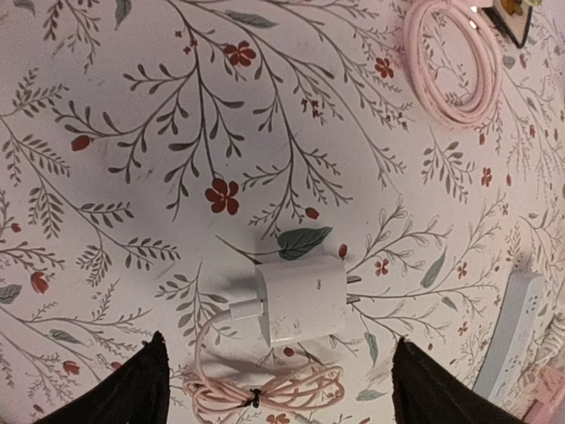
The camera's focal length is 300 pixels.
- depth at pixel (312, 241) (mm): 168
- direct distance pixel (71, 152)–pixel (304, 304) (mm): 140
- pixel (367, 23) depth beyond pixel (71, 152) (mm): 36
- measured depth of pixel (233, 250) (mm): 156
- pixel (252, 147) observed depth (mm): 152
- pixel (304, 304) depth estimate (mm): 141
